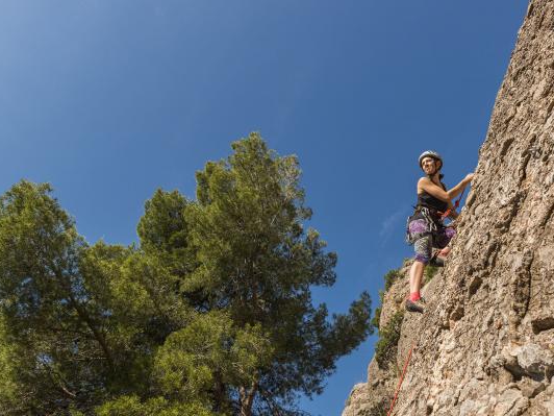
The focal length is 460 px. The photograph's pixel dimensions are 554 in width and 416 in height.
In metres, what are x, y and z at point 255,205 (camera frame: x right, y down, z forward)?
(-0.54, -0.05, 11.61)

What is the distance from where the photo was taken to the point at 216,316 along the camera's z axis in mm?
9908

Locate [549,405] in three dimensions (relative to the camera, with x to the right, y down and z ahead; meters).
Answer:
(1.21, 0.88, 2.06)

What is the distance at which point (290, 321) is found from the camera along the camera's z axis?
38.9 ft

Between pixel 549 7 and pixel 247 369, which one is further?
pixel 247 369

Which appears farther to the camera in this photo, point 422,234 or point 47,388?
point 47,388

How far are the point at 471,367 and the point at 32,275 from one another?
25.6 feet

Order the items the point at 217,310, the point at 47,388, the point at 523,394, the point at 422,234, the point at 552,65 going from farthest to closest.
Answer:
1. the point at 217,310
2. the point at 47,388
3. the point at 422,234
4. the point at 552,65
5. the point at 523,394

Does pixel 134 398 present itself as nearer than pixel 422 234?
No

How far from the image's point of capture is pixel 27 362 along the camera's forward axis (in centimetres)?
841

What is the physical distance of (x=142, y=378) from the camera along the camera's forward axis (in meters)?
8.24

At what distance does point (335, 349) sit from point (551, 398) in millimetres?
10890

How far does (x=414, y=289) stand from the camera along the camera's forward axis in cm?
411

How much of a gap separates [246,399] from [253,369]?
5.73 ft

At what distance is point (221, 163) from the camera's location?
13230 mm

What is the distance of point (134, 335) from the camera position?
9499mm

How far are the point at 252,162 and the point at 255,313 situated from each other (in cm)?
400

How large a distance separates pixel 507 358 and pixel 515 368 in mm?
73

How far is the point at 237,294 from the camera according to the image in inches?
465

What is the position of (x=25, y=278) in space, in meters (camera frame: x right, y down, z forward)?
(-4.54, 1.28, 8.28)

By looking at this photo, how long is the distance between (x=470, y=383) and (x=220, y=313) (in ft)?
26.2

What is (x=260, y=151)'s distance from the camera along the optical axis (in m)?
12.7

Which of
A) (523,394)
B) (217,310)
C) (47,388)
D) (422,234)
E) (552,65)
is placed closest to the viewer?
(523,394)
